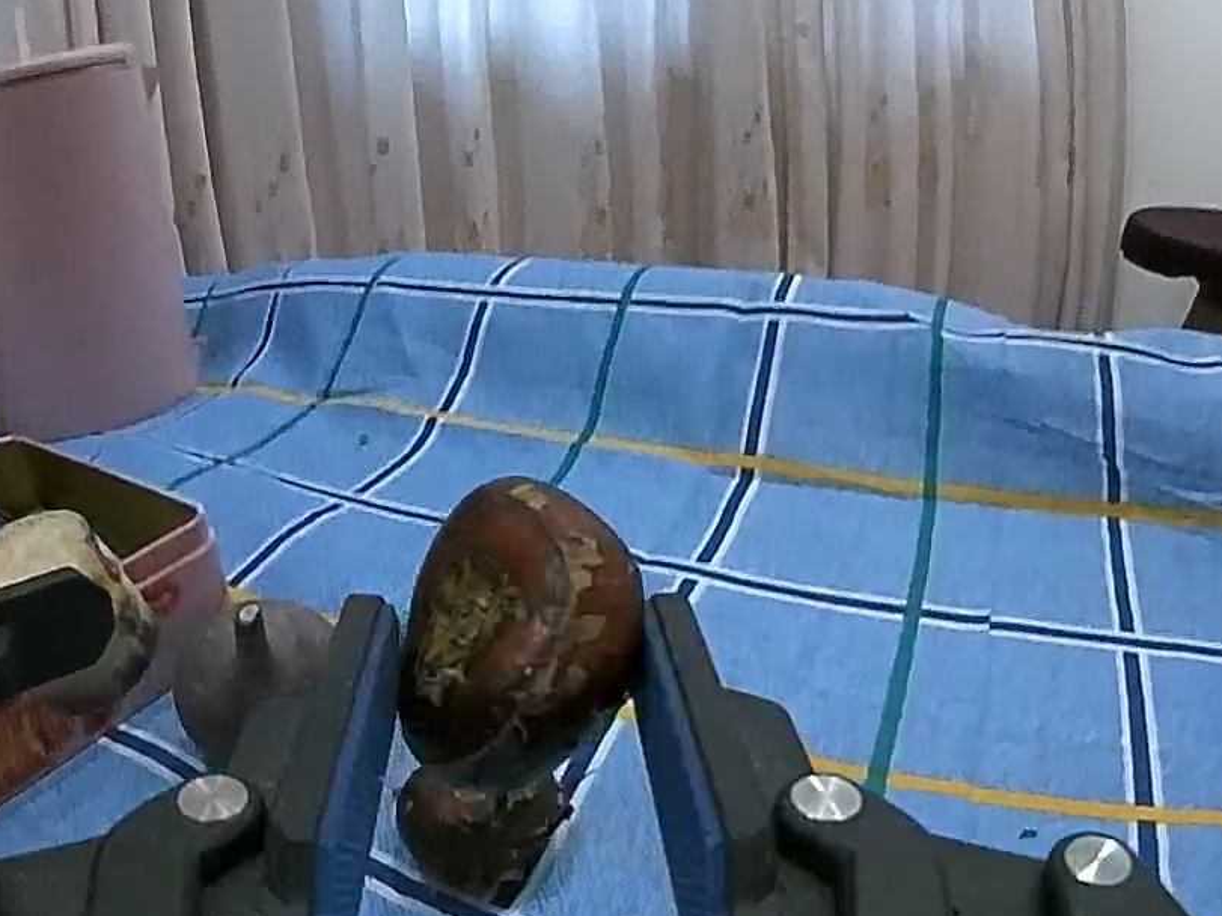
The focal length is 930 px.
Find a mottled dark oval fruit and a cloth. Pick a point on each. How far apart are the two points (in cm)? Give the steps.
Mottled dark oval fruit: pixel (526, 592), depth ≈ 11.0 cm
Cloth: pixel (969, 538), depth ≈ 30.9 cm
Offset in the image plane ≈ 17.1 cm
Depth offset = 30.9 - 11.0 = 19.9 cm
Distance = sqrt(offset in the image plane^2 + depth offset^2) = sqrt(17.1^2 + 19.9^2) = 26.2 cm
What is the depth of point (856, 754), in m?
0.222
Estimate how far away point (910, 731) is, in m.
0.226
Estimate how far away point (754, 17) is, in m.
1.369
